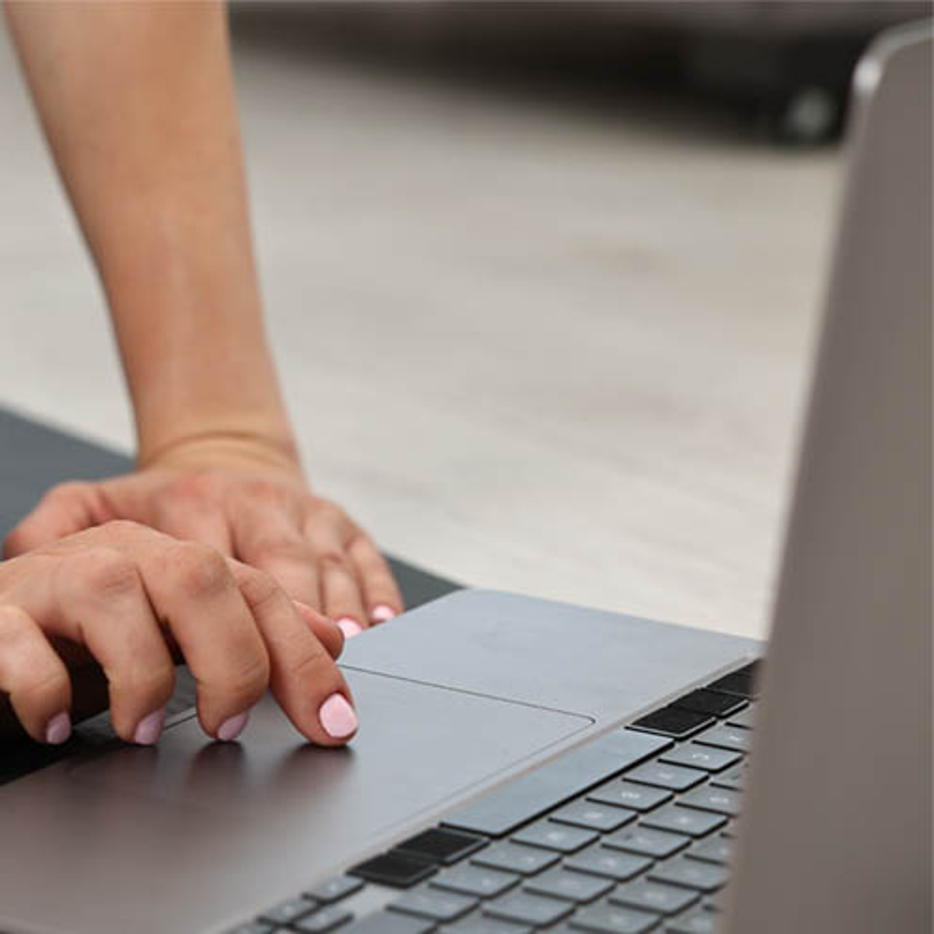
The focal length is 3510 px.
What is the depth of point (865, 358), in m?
0.703
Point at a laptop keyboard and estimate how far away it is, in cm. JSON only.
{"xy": [554, 884], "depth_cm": 81.6}
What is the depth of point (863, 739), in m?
0.750
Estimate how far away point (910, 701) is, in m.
0.765
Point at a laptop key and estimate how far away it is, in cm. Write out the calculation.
Location: (554, 782)
Edges: (452, 825), (661, 739)
Size in pixels = √((661 - 452)² + (825 - 739)²) = 226 px
Physical size ≈ 5.6 cm
Depth = focal length × physical size / size in pixels = 3510 × 5.6 / 226 = 87.0 cm
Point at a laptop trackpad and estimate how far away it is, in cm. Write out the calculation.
Location: (338, 780)
Edges: (70, 776), (590, 724)
Size in pixels = √((590 - 70)² + (776 - 724)²) = 523 px
Physical size ≈ 13.2 cm
Depth = focal length × physical size / size in pixels = 3510 × 13.2 / 523 = 88.6 cm
